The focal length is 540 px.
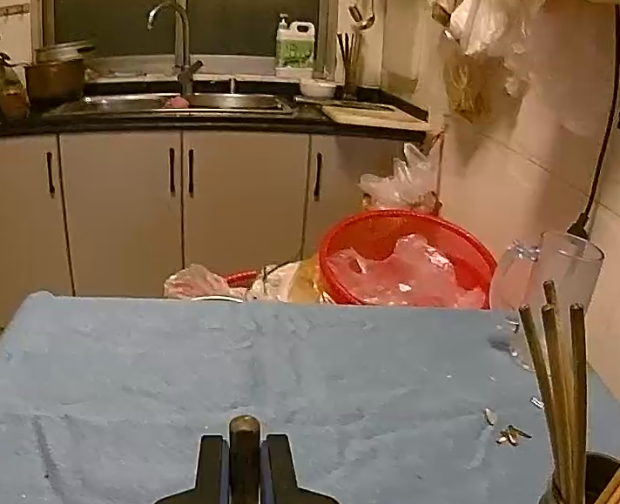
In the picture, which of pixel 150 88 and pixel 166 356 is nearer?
pixel 166 356

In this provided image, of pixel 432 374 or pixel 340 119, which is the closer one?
pixel 432 374

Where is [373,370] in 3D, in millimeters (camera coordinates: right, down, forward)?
(68, 123, 551)

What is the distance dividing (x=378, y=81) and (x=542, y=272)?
146.2 cm

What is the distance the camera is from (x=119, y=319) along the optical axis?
1.909ft

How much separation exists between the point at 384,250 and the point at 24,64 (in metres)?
1.542

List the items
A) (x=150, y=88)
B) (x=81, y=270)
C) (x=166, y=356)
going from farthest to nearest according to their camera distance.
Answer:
(x=150, y=88) > (x=81, y=270) > (x=166, y=356)

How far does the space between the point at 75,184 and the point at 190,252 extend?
1.352 ft

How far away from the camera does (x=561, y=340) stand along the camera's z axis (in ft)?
0.857

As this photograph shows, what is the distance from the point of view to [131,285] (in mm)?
1648

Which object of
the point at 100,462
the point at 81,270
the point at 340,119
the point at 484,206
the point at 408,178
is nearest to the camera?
the point at 100,462

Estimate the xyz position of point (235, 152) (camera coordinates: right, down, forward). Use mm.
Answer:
(-209, -288, 1516)

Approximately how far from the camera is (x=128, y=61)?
6.409ft

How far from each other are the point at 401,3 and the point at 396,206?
2.530 ft

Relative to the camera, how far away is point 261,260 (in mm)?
1664

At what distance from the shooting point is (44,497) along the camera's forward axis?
336 mm

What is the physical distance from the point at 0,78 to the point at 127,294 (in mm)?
879

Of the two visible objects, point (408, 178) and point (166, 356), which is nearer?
point (166, 356)

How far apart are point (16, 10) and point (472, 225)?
5.874 ft

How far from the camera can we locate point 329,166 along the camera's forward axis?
1565 mm

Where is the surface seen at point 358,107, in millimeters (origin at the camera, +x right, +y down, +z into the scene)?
(163, -466, 1680)

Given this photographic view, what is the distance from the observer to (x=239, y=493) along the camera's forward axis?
4.32 inches

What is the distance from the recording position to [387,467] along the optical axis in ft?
1.388
